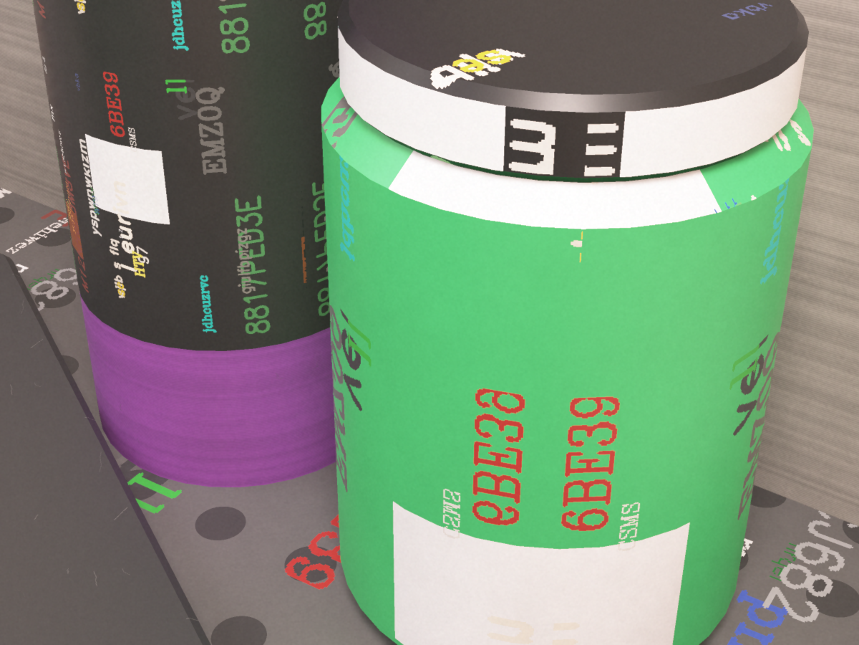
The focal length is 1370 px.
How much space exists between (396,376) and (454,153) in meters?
0.047

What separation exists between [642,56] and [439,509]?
90 millimetres

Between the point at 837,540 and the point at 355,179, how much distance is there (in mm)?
156

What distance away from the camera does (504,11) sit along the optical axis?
236 millimetres

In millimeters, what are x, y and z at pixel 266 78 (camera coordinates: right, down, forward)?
(-33, -49, 277)

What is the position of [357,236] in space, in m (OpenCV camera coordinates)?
(-0.012, -0.015, 0.237)

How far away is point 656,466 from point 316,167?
10.1cm

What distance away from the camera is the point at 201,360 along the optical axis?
1.021ft

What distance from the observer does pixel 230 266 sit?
0.976ft

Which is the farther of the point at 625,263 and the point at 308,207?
the point at 308,207

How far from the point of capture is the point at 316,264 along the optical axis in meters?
0.306

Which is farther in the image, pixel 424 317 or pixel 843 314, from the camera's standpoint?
pixel 843 314

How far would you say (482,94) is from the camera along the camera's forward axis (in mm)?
209

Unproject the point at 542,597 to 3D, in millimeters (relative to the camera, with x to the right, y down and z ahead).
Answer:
(21, 51, 257)

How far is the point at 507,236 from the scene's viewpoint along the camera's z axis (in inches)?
8.50

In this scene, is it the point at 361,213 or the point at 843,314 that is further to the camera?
the point at 843,314

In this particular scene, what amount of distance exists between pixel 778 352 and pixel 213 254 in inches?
5.06

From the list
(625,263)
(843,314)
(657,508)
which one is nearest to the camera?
(625,263)

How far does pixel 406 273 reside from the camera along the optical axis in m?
0.230

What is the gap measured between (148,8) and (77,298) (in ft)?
0.508

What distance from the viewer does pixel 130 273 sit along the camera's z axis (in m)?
0.303

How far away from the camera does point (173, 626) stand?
0.277 m

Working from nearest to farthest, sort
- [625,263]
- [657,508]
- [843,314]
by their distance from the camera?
[625,263]
[657,508]
[843,314]
